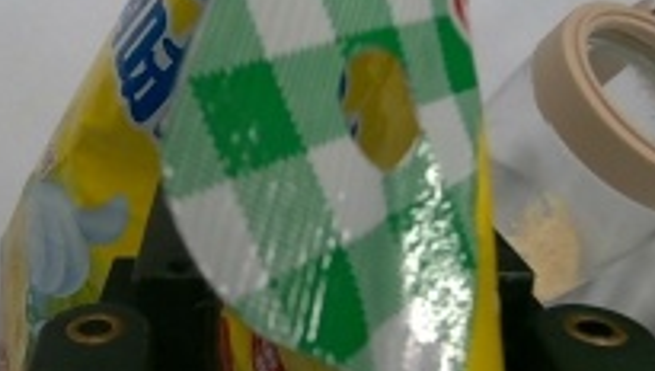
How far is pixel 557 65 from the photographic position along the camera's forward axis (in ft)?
0.776

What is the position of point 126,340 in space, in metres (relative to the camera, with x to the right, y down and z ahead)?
(-0.021, 0.016, 0.071)

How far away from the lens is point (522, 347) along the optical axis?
3.21 inches

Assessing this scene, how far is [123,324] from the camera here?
0.240 ft

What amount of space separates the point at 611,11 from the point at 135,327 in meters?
0.235

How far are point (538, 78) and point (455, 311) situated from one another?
0.631 ft

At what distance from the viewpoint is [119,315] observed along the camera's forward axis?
0.075m

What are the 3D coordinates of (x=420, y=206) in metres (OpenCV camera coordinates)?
(0.009, 0.002, 0.068)

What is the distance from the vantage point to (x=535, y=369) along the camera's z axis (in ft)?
0.255

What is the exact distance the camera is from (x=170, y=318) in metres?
0.081

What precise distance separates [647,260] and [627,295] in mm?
27

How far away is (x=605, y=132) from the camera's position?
22.5 cm

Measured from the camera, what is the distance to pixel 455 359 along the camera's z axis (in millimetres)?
65

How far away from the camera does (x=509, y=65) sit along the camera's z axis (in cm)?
38.5

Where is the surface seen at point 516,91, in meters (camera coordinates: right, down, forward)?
(0.065, -0.033, 0.259)
